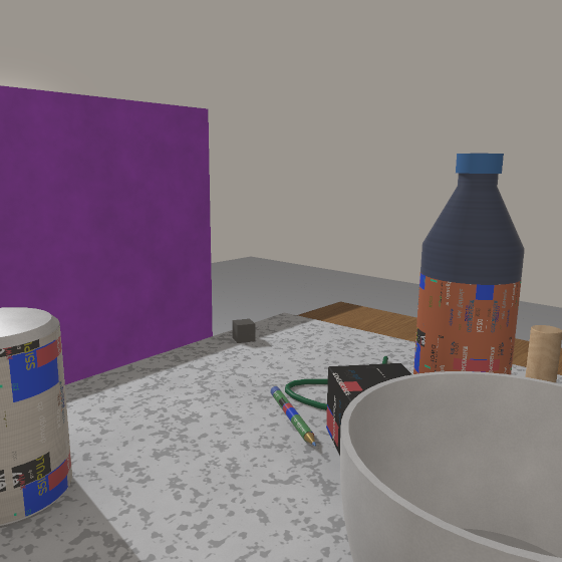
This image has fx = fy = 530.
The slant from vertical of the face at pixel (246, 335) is 0°.
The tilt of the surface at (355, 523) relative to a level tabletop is 85°.
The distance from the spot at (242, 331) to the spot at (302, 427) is 8.8 inches.
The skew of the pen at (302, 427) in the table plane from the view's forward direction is 18°.
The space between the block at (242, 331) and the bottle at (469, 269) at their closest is 9.2 inches.
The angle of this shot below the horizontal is 12°.
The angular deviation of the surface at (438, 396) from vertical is 2°.
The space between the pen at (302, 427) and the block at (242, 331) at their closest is 5.7 inches.
